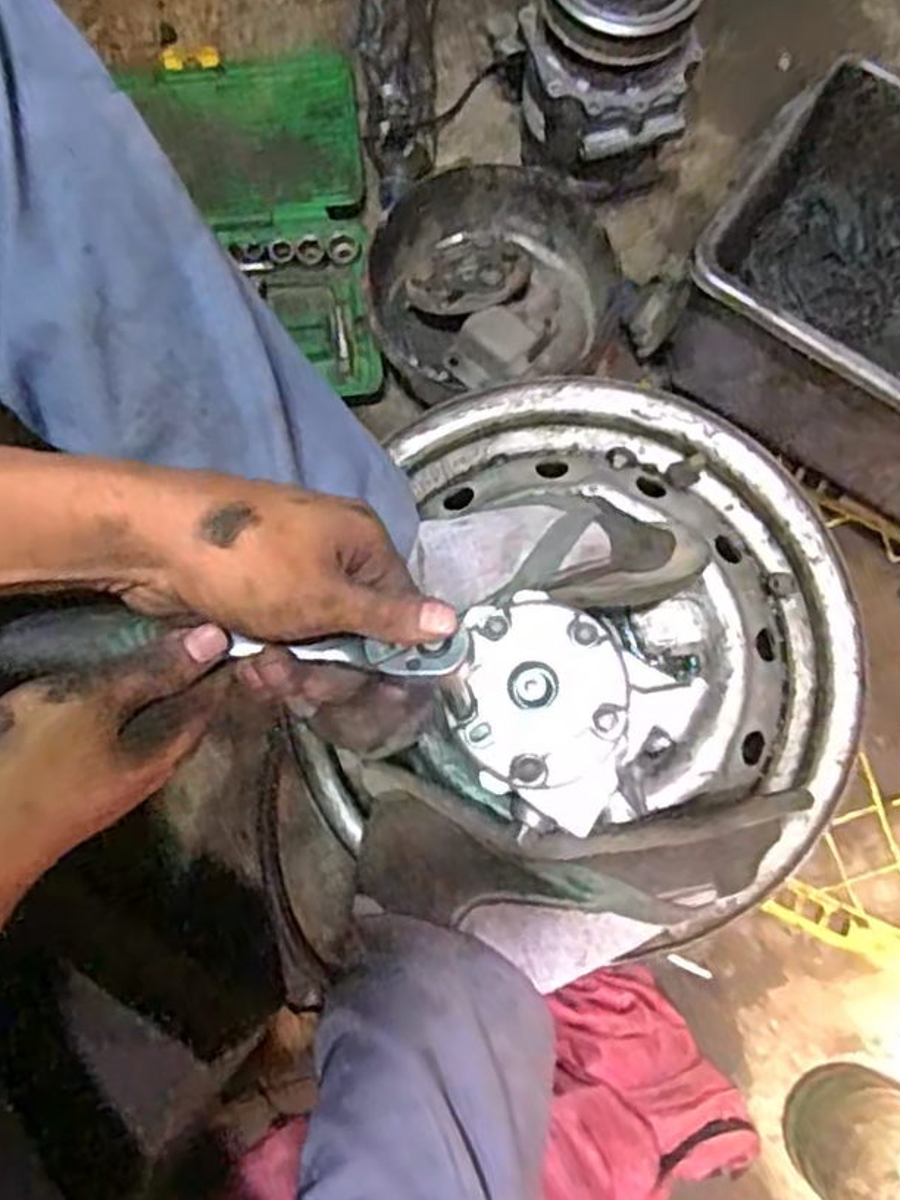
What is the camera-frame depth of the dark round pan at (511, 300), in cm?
78.1
